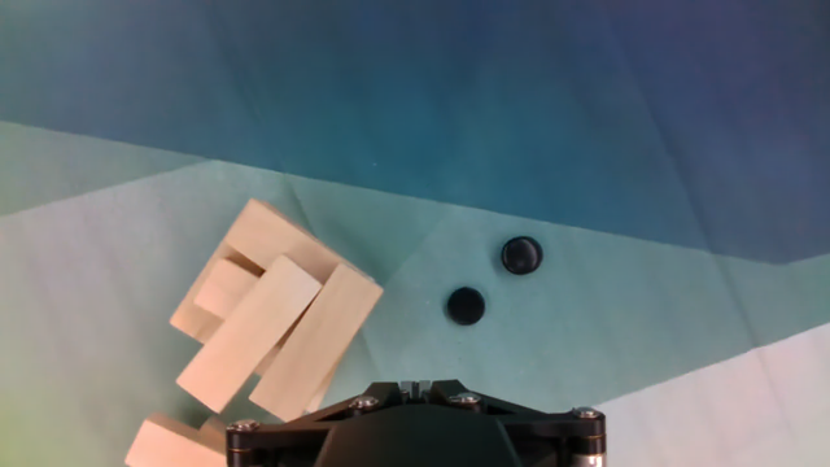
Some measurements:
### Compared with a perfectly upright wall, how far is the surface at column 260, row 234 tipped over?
~80°

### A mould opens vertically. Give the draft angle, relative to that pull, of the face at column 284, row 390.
~88°

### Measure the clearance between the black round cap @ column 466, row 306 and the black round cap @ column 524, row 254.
~2.1 cm

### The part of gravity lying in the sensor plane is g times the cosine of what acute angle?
~86°

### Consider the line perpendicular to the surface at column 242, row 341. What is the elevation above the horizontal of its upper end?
~88°

